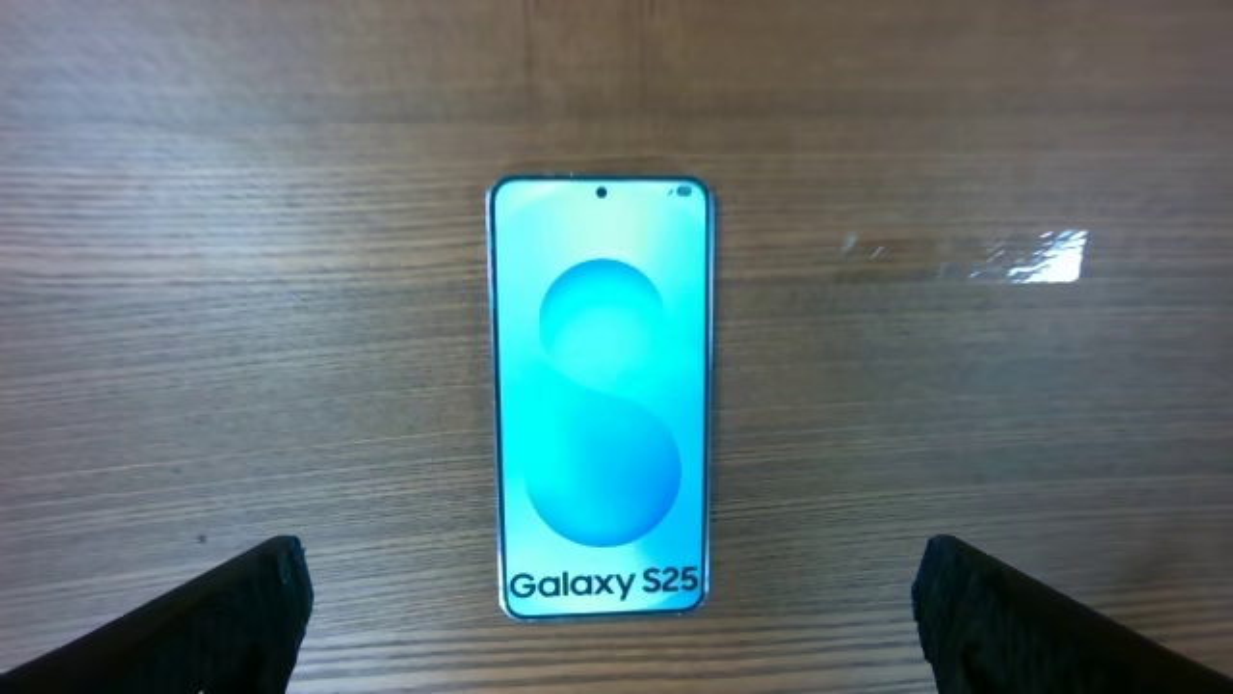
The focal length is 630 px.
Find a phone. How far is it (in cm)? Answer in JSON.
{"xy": [602, 241], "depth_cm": 19.6}
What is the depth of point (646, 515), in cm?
21.0
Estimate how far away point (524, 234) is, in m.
0.194
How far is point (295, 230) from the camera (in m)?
0.193
